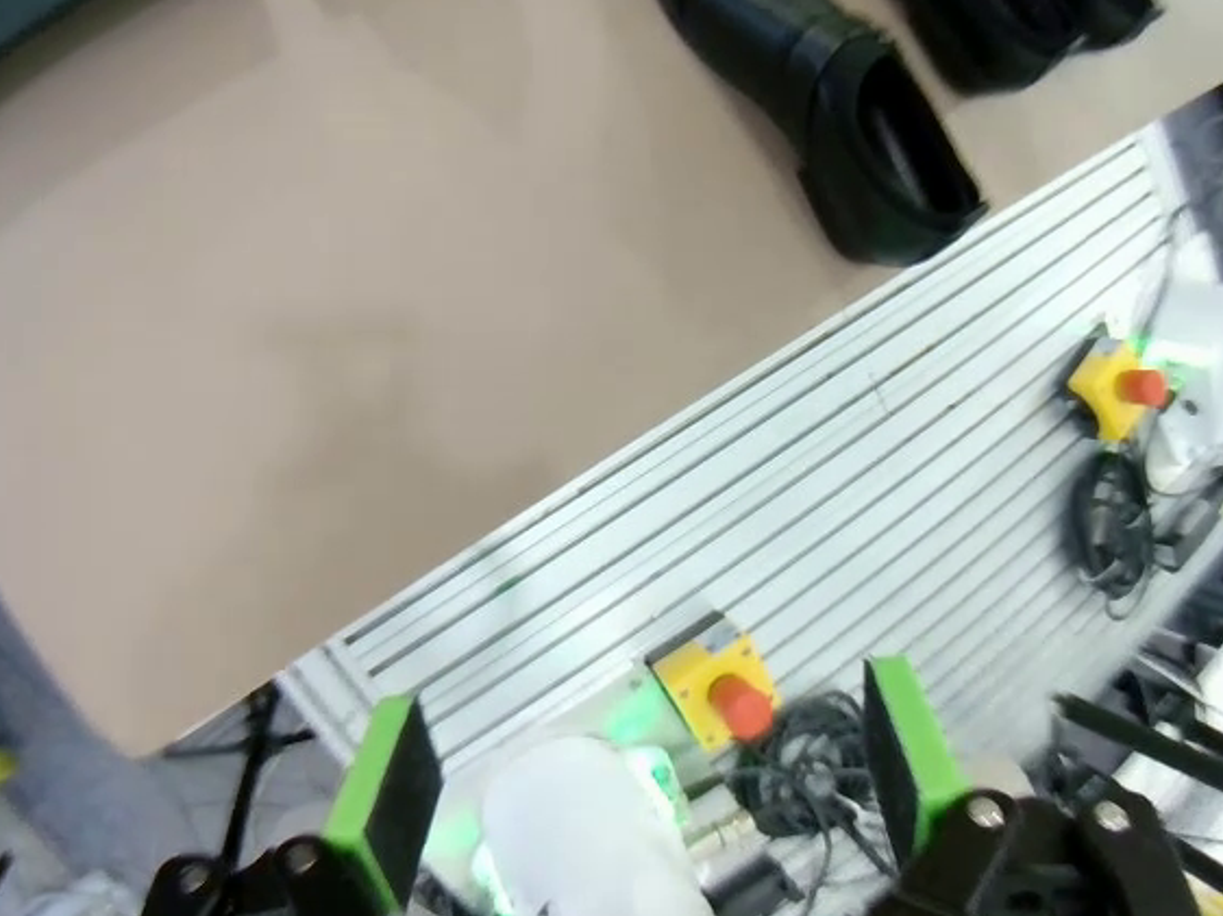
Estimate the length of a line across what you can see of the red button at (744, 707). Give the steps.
Physical size ≈ 5.4 cm
Edge pixels: (722, 675), (763, 734)
Apparent size = √((763 − 722)² + (734 − 675)²) = 72 px
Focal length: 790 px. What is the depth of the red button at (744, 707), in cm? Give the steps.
Distance from the camera = focal length × physical size ÷ apparent size = 790 × 5.4 ÷ 72 = 59.2 cm
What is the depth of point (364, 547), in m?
0.41
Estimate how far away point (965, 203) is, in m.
0.39
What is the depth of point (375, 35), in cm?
35.7
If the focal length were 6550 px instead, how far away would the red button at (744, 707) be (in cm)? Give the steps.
Distance from the camera = focal length × physical size ÷ apparent size = 6550 × 5.4 ÷ 72 = 491.2 cm
